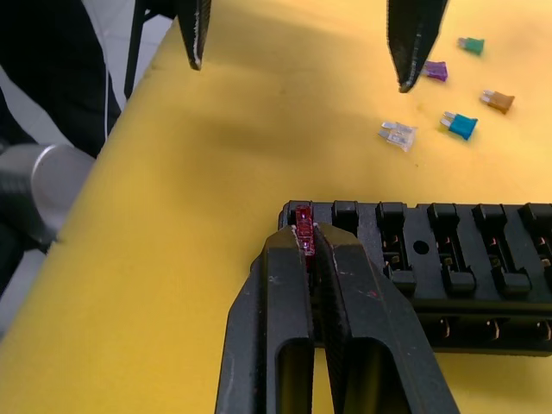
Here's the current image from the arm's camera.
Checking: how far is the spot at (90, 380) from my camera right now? About 9.6cm
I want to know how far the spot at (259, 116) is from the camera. About 17.8cm
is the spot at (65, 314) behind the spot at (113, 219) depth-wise No
